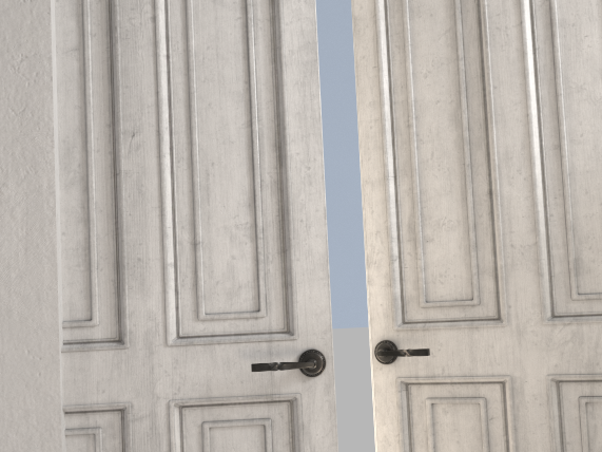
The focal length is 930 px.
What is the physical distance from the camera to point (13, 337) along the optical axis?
2738mm

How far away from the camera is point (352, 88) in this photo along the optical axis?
140 ft

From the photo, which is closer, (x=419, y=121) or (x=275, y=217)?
(x=275, y=217)

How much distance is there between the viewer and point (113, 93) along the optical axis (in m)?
2.83

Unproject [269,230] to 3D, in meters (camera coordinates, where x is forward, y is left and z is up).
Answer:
(2.77, 0.09, -0.01)

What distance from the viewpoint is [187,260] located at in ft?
9.10

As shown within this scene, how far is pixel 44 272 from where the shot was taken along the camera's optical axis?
2750mm

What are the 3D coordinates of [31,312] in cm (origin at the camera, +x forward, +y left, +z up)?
(274, 78, -25)

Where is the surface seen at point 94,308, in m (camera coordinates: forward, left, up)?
(2.76, 0.60, -0.24)

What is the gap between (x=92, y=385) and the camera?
2735 millimetres

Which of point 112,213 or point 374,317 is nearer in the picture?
point 112,213

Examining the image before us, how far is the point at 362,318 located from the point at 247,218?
41.7 meters

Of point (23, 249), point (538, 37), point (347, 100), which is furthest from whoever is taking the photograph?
point (347, 100)

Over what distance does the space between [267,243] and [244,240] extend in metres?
0.07

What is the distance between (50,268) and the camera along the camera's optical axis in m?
2.75

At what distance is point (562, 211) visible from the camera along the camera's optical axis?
2.88 meters

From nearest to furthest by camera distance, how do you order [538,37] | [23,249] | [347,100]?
[23,249], [538,37], [347,100]

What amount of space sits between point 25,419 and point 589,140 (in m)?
1.87

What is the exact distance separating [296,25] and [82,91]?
0.67 meters

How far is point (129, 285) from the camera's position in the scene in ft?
9.04

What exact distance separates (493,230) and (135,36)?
126cm

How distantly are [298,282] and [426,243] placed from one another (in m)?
0.54
